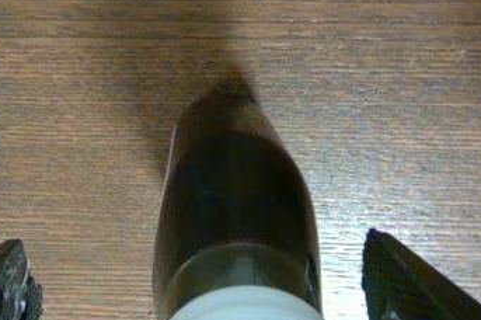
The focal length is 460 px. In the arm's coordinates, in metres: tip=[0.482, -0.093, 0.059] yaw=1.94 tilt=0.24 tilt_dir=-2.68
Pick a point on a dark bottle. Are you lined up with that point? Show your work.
Dark bottle: at (234, 237)
Going straight down, the gripper lands at: (181, 163)
Error right in the picture ~ 0.010 m
Error up in the picture ~ 0.015 m (measured in the arm's xy plane; from this camera angle, the point appears below the landing spot)
Picture right, in the arm's axes = (cos(yaw), sin(yaw)) = (cos(1.94), sin(1.94)) = (-0.361, 0.933)
Picture up, in the arm's axes = (-sin(yaw), cos(yaw)) = (-0.933, -0.361)
Move = error right * picture right + error up * picture up = 0.010 * (-0.361, 0.933) + 0.015 * (-0.933, -0.361) = (-0.018, 0.004) m
Goal = tip + move = (0.482, -0.093) + (-0.018, 0.004) = (0.464, -0.089) m
Distance to move = sqrt((-0.018)**2 + 0.004**2) = 0.018 m
Lined up (within 0.02 m)? 0.018 < 0.02, so yes
